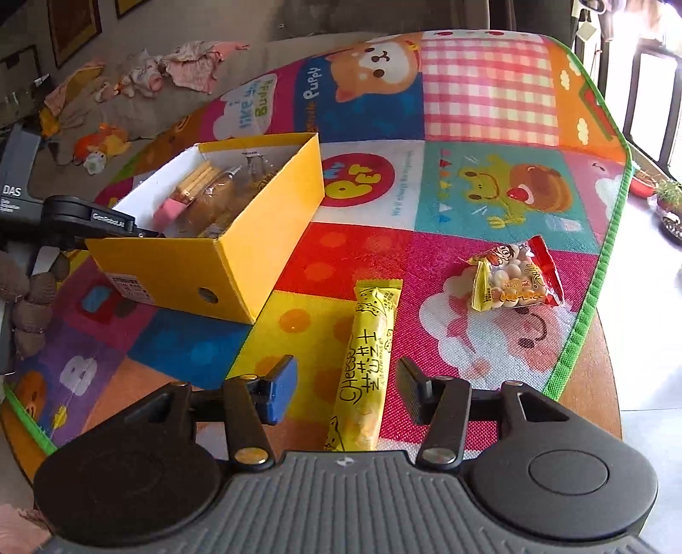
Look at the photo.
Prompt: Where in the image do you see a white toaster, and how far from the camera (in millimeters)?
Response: No white toaster in this image

Prompt: Is the separation between the yellow box at (272, 213) and the camera under 200mm? Reply YES or NO.
Response: NO

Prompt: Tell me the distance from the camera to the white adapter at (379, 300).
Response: No white adapter visible

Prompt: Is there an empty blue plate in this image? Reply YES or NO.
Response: NO

